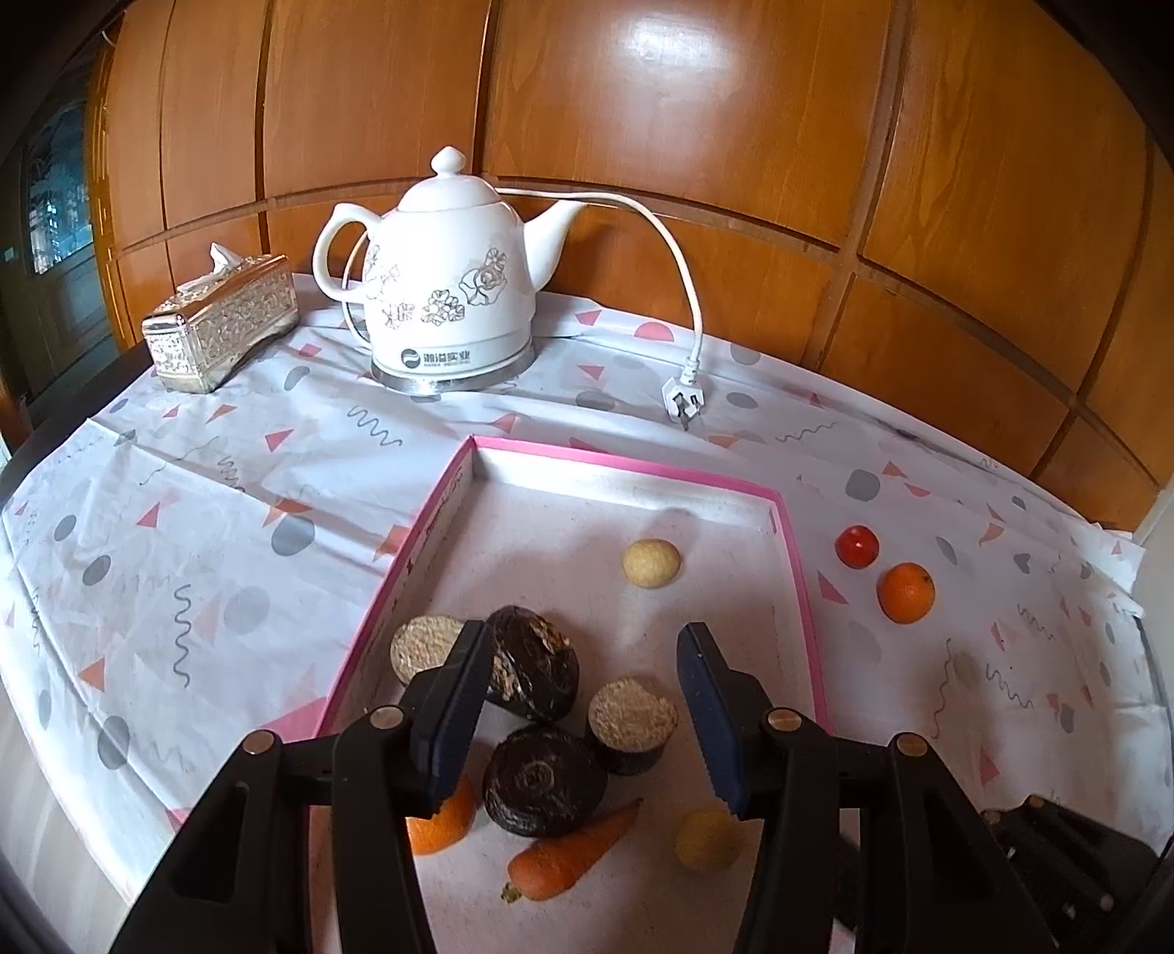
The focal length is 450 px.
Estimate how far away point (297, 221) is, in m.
0.44
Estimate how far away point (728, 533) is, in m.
0.26
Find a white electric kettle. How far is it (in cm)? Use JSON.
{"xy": [454, 269], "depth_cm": 28.5}
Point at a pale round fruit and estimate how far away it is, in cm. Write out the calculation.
Location: (650, 561)
Endpoints: (622, 563), (681, 563)
Size in the image = 681 − 622 = 59 px
Physical size ≈ 3.0 cm
Distance = focal length × physical size / size in the image = 450 × 3.0 / 59 = 22.9 cm
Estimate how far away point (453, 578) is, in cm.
21.9
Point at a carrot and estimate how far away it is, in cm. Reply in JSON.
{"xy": [548, 866], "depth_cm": 11.5}
